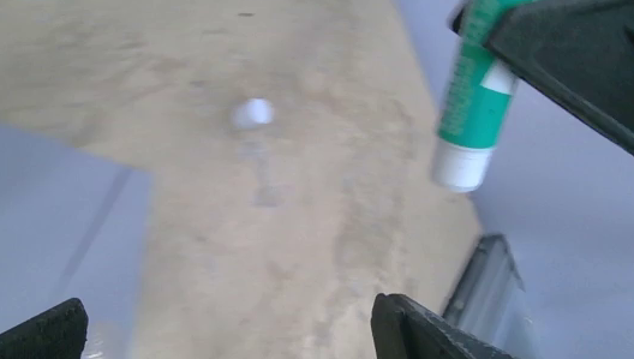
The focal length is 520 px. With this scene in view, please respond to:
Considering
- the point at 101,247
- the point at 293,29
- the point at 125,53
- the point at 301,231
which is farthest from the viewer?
the point at 293,29

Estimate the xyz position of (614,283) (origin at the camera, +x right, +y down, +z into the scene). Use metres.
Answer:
(0.398, 0.142, 0.724)

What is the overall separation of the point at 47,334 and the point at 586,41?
0.495 feet

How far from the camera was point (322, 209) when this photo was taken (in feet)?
1.519

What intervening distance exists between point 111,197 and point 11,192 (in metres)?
0.058

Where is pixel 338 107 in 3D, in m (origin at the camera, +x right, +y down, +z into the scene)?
(0.019, -0.069, 0.517)

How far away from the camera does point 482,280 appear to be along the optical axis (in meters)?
0.697

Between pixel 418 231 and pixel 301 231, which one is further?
pixel 418 231

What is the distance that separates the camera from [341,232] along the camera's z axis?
479 mm

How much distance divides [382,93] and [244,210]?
26.8 cm

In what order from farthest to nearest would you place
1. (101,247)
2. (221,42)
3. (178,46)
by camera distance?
1. (221,42)
2. (178,46)
3. (101,247)

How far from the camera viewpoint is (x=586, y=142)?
2.168 ft

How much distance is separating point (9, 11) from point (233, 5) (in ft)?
0.615

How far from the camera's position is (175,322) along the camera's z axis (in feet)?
1.043

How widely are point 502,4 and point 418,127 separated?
510 millimetres

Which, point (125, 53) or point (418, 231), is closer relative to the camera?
point (125, 53)

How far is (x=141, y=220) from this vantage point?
0.313m

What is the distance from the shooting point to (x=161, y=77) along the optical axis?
0.350 meters

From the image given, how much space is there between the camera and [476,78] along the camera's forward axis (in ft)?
0.501

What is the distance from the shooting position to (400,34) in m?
0.656

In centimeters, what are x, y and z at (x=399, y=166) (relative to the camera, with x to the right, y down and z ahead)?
(8.9, -1.3, 58.9)

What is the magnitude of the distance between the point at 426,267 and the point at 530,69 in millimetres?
473
